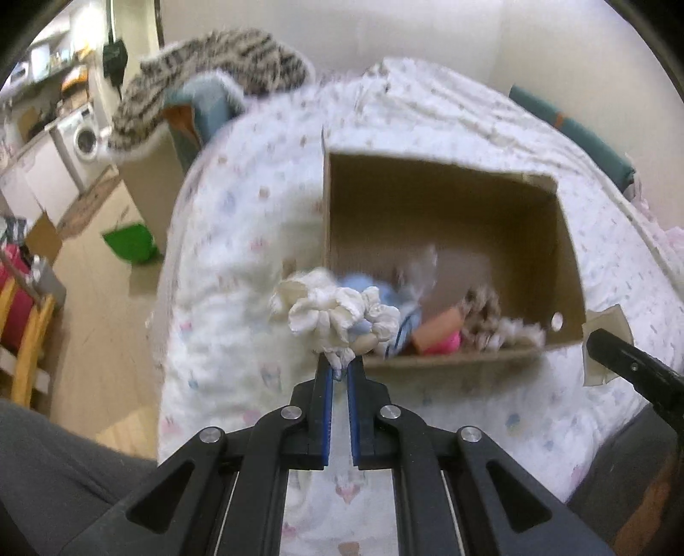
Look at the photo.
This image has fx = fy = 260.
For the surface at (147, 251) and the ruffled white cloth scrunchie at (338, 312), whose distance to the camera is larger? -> The surface at (147, 251)
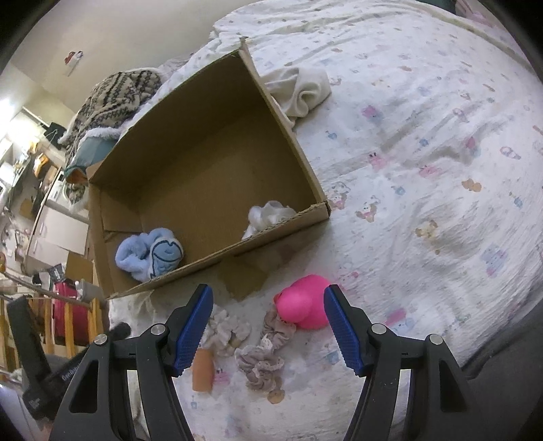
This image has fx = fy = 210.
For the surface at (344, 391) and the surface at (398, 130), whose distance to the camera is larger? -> The surface at (398, 130)
